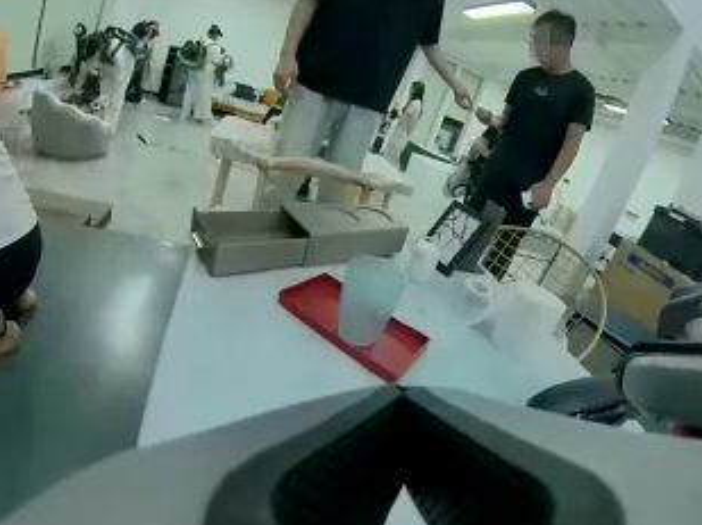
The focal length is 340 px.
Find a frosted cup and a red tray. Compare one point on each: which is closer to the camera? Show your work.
Frosted cup: pixel (371, 280), depth ≈ 39.9 cm
Red tray: pixel (314, 301), depth ≈ 47.7 cm
Depths: 39.9 < 47.7
Closer: frosted cup
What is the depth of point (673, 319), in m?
1.09
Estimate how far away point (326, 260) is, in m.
0.58
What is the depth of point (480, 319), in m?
0.55
